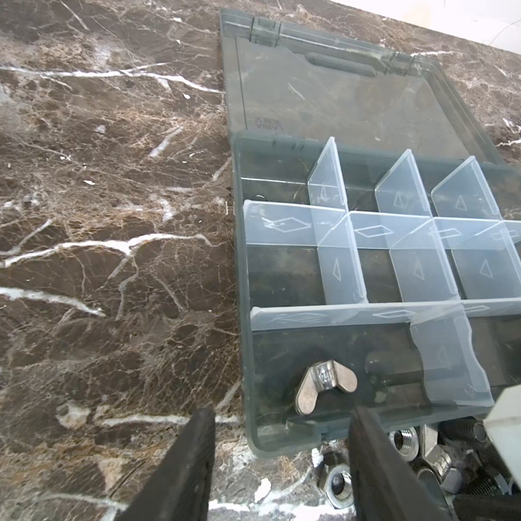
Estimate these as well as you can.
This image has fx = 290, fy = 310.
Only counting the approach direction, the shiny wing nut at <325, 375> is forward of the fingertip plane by 3.3 inches.
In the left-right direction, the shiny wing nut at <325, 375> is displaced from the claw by 1.2 inches right.
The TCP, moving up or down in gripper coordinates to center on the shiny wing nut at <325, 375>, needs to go 2.6 inches down.
